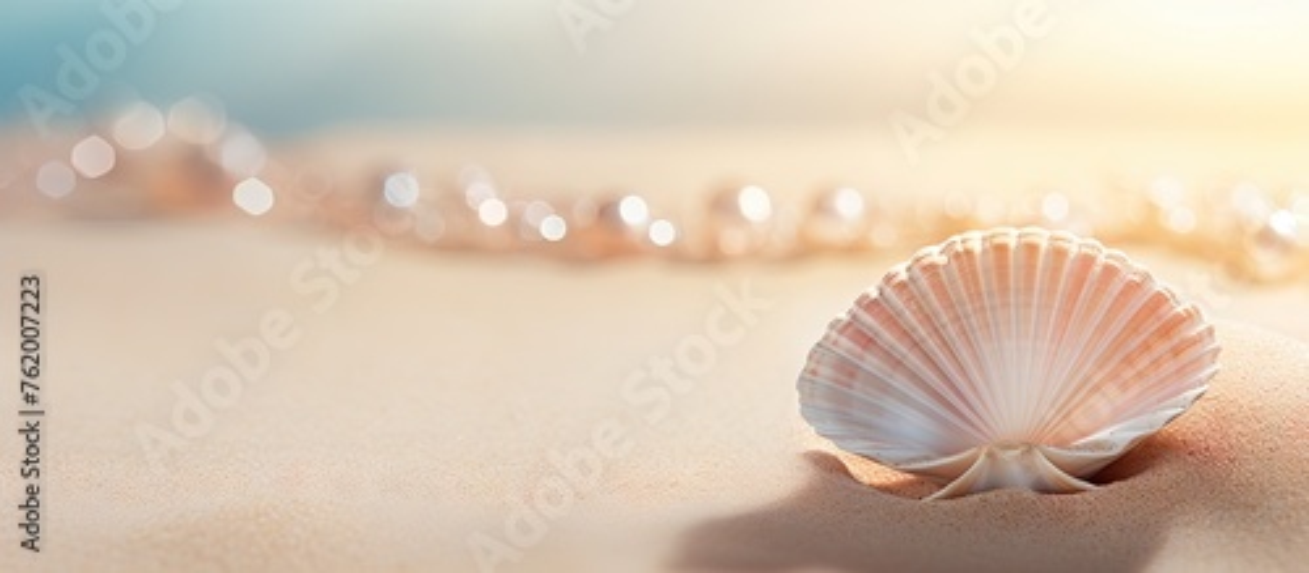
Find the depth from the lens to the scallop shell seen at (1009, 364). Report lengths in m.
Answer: 0.424
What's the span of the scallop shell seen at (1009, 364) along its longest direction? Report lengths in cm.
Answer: 7.3
